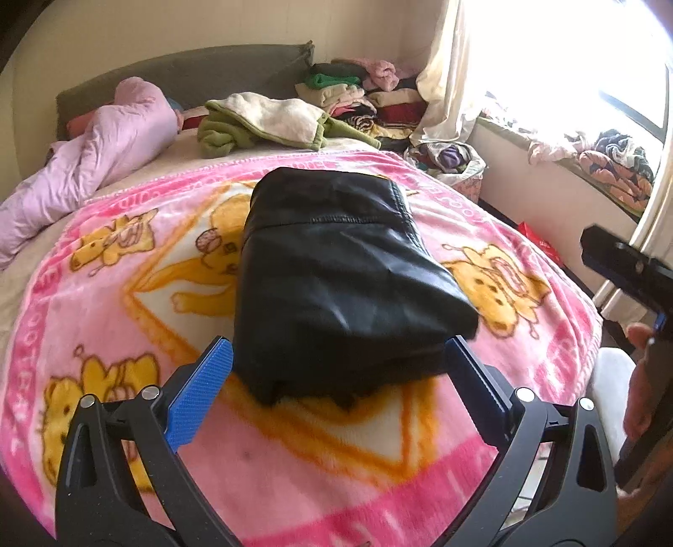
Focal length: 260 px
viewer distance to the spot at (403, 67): 1515 millimetres
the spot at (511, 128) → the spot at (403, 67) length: 935 millimetres
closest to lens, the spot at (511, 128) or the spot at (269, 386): The spot at (269, 386)
